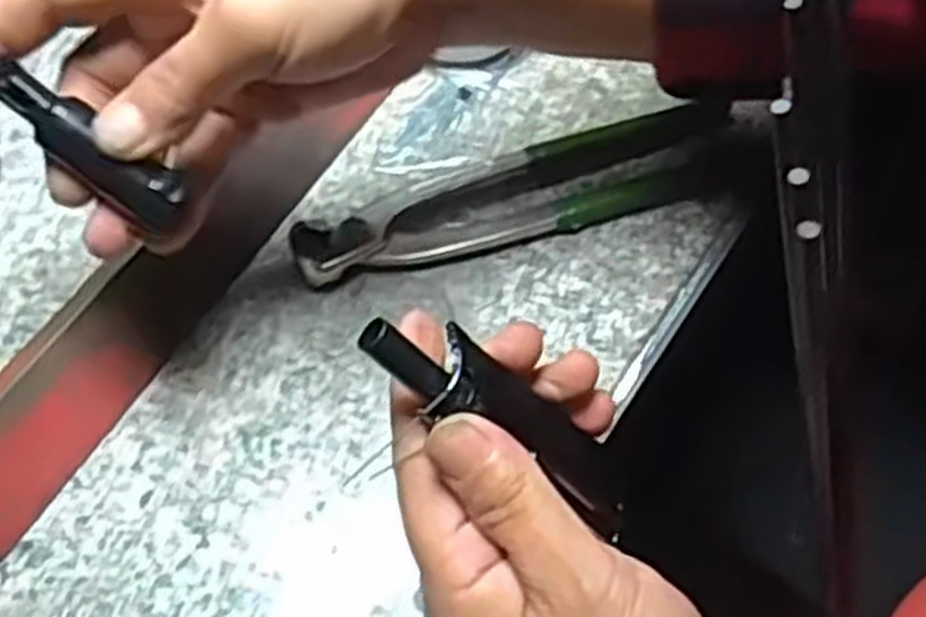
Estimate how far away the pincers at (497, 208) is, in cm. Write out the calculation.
Endpoints: (293, 260), (769, 129)
Actual span ≈ 20.6 cm
Span in pixels = √((769 - 293)² + (260 - 129)²) = 494 px
Focal length ≈ 990 px
Distance from the camera = focal length × actual span / span in pixels = 990 × 20.6 / 494 = 41.3 cm
